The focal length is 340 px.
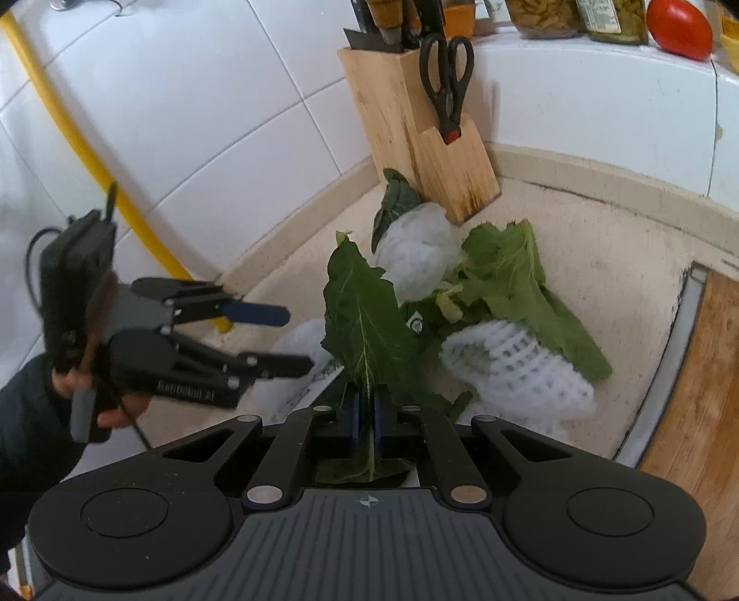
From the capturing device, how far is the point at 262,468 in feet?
0.208

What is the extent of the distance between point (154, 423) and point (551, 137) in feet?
1.896

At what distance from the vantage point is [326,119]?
1.390 feet

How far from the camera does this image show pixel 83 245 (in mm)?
148

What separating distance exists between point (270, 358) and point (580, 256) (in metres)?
0.276

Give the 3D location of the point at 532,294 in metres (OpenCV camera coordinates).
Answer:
(0.125, -0.015, 0.242)

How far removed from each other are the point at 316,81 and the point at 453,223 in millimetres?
271

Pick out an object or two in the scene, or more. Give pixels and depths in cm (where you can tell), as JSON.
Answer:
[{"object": "large green leaf", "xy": [365, 314]}, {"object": "yellow pipe", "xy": [91, 152], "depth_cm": 25.4}]

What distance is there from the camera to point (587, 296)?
243 millimetres

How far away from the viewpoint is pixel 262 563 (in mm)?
38

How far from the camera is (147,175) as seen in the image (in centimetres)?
31.9

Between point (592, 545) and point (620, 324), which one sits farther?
point (620, 324)

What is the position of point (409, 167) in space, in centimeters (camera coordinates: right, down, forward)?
(4.6, -16.4, 35.9)

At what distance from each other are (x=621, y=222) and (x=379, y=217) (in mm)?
255

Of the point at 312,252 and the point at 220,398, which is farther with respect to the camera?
the point at 312,252

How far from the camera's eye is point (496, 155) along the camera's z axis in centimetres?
37.5

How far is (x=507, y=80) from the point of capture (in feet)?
0.967

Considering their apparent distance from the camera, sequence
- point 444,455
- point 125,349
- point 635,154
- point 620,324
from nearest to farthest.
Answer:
point 444,455
point 125,349
point 620,324
point 635,154
